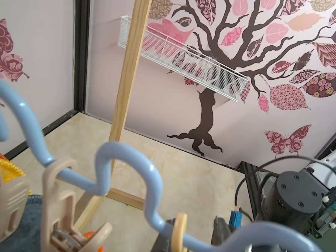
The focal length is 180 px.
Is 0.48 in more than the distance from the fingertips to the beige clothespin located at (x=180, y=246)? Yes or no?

No

